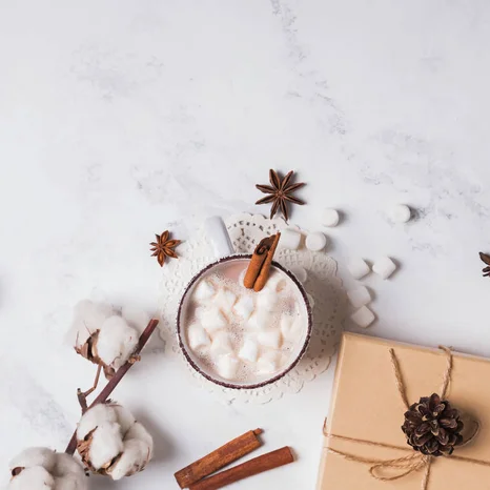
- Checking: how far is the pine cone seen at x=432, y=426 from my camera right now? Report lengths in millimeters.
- 674 mm.
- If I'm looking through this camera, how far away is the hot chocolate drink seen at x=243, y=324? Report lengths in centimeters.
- 68.8 cm.
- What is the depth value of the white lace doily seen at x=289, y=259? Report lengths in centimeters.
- 74.1 cm.
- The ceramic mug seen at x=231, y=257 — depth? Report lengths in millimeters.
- 681 mm.
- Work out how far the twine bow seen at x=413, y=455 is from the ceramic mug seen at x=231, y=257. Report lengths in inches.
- 6.9 in.
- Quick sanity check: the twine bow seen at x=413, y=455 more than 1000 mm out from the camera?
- Nope.
